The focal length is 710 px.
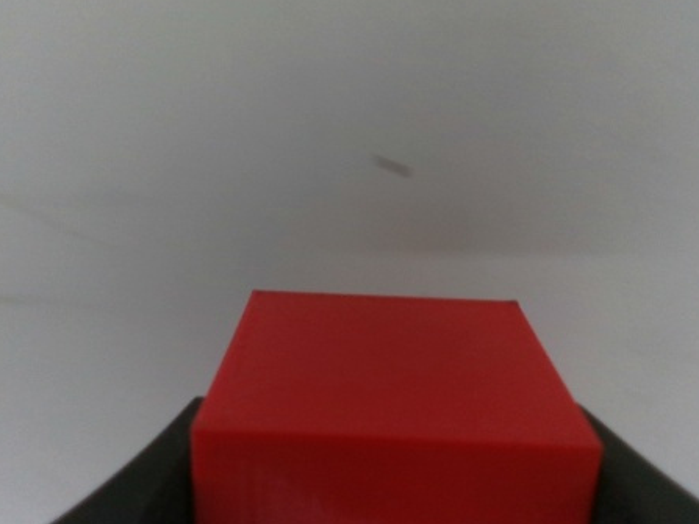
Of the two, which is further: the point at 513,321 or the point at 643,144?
the point at 643,144

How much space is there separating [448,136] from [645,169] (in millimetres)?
51

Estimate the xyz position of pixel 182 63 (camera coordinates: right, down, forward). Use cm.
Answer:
(-4.3, -5.1, 18.0)

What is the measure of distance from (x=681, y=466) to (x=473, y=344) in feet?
0.354

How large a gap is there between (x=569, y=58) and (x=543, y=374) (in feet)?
0.305

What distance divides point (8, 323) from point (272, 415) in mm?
128

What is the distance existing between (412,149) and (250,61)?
0.047 meters

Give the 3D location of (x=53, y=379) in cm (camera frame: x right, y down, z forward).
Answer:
(-8.3, 3.3, 19.8)

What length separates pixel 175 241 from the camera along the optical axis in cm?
18.9

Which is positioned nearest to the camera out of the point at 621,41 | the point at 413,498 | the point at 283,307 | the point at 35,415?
the point at 413,498

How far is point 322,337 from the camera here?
12.8cm

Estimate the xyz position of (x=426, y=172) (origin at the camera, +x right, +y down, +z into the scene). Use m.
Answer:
(0.020, -0.023, 0.184)

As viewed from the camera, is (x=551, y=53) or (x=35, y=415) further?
(x=35, y=415)

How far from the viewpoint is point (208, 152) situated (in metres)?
0.185

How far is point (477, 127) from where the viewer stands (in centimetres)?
18.2

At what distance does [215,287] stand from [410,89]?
0.241 ft

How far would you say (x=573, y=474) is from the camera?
9.7cm

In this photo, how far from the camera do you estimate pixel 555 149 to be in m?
0.182

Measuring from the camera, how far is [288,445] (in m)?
0.091

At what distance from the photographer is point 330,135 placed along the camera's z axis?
0.183 m

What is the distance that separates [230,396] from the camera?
102 mm

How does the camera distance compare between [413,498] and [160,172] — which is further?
[160,172]

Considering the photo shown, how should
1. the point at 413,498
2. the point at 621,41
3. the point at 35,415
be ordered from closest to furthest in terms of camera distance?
the point at 413,498 → the point at 621,41 → the point at 35,415
